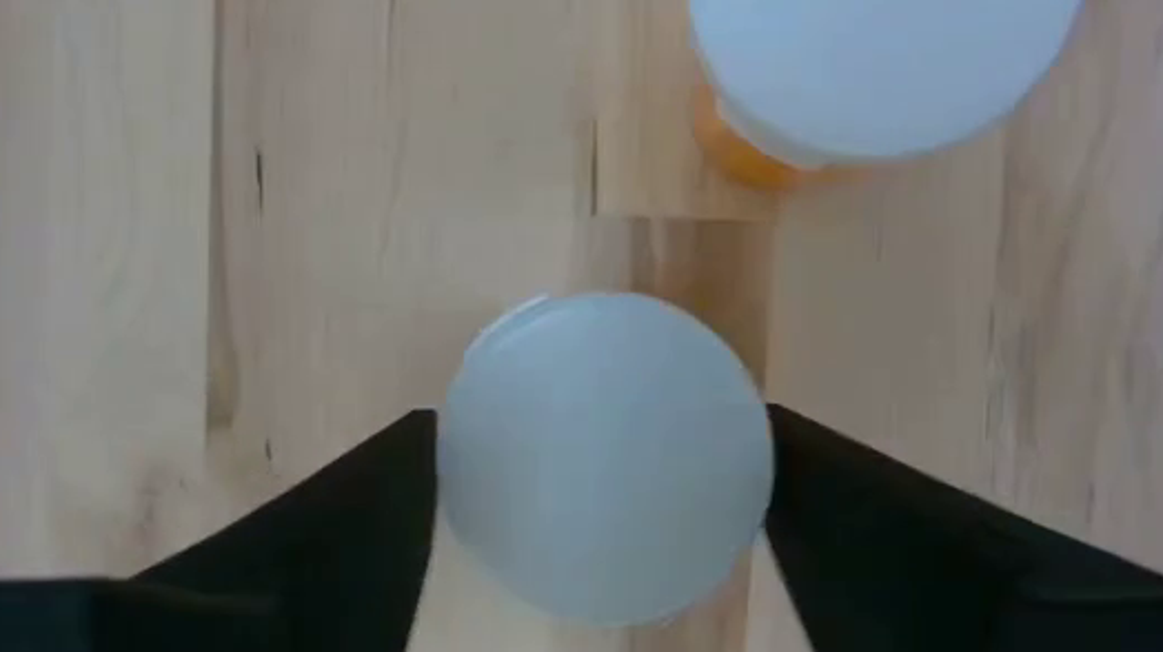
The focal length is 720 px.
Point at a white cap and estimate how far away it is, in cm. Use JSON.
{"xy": [884, 14], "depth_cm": 8.5}
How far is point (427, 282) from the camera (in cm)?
16.5
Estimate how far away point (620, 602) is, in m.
0.094
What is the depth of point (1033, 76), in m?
0.083
